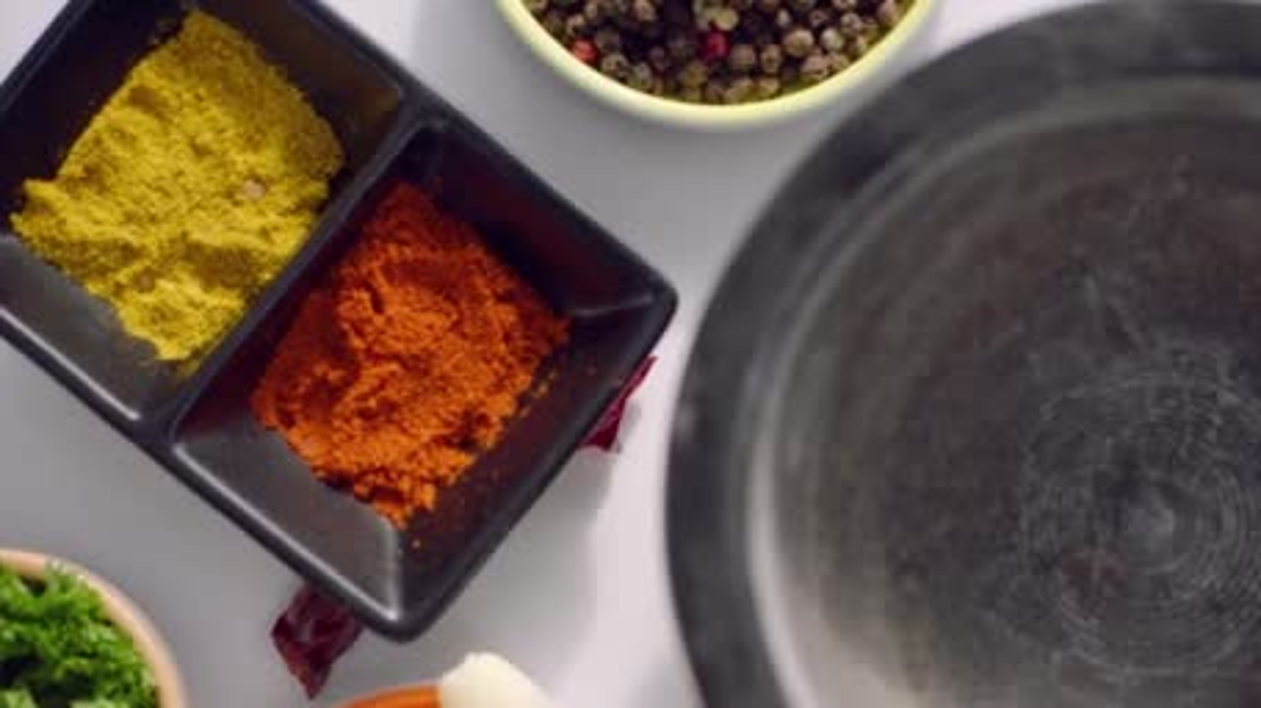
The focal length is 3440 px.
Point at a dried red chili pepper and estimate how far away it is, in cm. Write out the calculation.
Position in the image: (341, 629)
Endpoints: (286, 659), (654, 360)
Size in pixels = sqrt((654 - 286)^2 + (659 - 360)^2) = 474 px
Physical size: about 7.7 cm
Depth = focal length * physical size / size in pixels = 3440 * 7.7 / 474 = 55.9 cm
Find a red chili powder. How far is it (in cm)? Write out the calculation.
Position in the image: (407, 358)
Endpoints: (330, 482), (479, 239)
Size in pixels = sqrt((479 - 330)^2 + (482 - 239)^2) = 285 px
Physical size: about 4.6 cm
Depth = focal length * physical size / size in pixels = 3440 * 4.6 / 285 = 55.5 cm
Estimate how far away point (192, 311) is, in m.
0.549
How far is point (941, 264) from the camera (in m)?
0.482
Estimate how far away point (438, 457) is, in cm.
55.4
